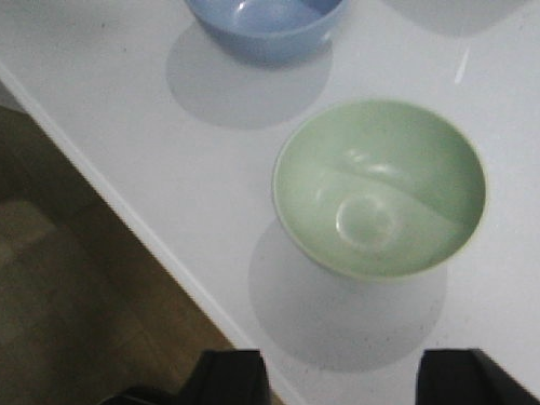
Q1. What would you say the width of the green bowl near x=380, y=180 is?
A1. about 5.0 in

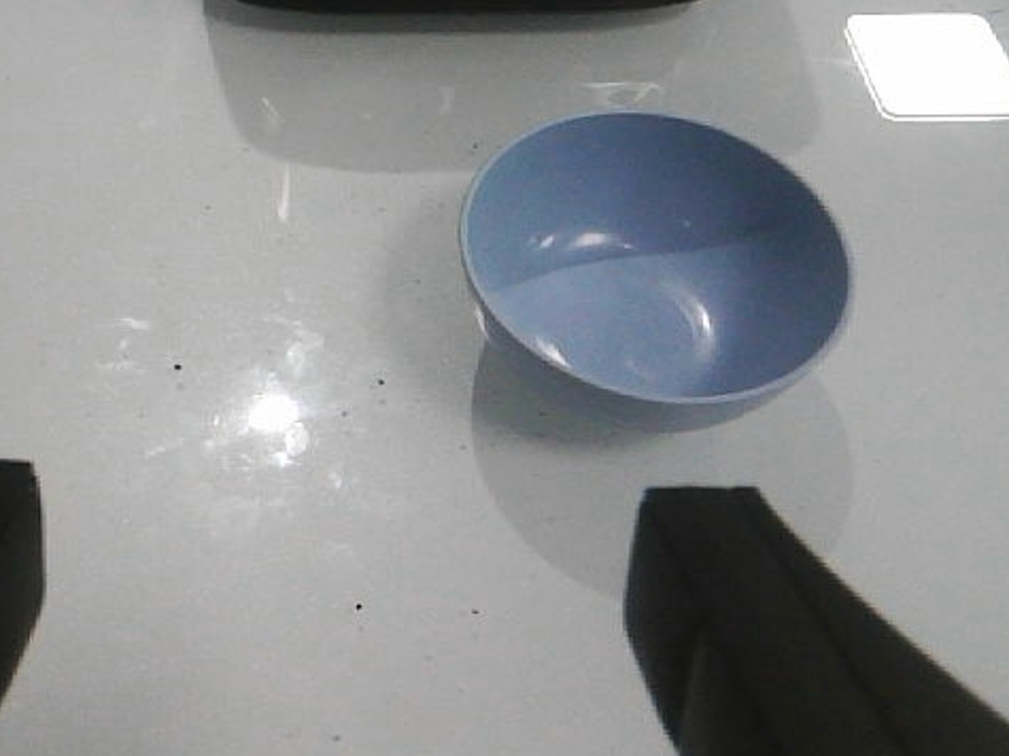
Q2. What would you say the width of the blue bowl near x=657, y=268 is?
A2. about 5.2 in

